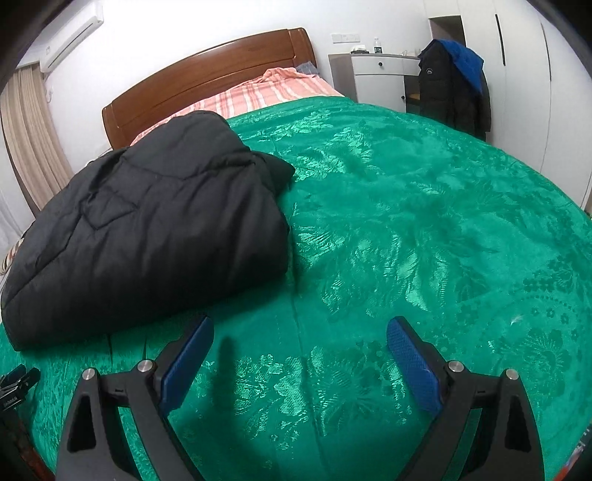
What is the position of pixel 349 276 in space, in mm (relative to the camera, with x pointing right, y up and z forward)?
(35, -15, 153)

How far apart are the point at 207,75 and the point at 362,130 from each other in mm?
1725

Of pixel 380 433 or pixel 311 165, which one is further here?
pixel 311 165

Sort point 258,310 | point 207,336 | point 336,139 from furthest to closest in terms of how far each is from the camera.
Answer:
point 336,139 > point 258,310 > point 207,336

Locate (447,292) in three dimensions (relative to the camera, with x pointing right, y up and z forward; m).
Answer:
(0.098, -0.024, 0.124)

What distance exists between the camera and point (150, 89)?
119.6 centimetres

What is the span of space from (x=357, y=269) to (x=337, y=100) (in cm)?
93.7

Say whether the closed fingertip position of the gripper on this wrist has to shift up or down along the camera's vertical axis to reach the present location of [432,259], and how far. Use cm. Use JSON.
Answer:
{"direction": "up", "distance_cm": 3.3}

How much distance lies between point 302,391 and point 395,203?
0.576 ft

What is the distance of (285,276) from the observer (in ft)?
0.54

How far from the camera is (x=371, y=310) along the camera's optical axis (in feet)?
0.43

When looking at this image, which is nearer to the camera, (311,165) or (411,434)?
(411,434)

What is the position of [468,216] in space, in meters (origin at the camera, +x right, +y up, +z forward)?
(0.153, 0.035, 0.161)

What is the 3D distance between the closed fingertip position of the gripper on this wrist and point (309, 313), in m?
0.01

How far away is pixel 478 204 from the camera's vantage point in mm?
165

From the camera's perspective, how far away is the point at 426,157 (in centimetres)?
24.1

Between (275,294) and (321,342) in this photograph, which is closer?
(321,342)

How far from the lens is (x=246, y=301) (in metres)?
0.15

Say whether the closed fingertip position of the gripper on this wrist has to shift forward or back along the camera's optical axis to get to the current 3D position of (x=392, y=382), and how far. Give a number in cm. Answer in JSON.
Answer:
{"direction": "back", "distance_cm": 3.2}

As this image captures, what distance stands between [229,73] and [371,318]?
194.7 cm

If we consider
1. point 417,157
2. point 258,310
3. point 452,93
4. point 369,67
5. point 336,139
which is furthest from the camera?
point 369,67

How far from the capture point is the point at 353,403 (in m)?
0.09

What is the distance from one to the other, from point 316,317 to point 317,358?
2.7 centimetres

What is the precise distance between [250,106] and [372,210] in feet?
4.32

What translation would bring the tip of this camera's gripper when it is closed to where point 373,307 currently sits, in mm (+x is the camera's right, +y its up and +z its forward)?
(45, 5, 4)

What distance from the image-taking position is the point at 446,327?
110 mm

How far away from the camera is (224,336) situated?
139 mm
